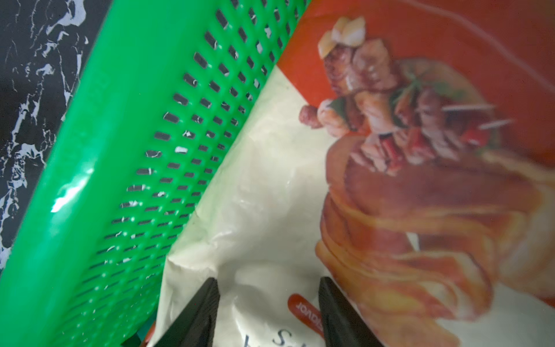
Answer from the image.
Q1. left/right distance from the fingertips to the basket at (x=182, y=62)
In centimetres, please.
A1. 3.2 centimetres left to line up with the basket at (x=182, y=62).

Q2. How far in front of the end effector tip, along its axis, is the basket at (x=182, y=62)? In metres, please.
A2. Still 0.015 metres.

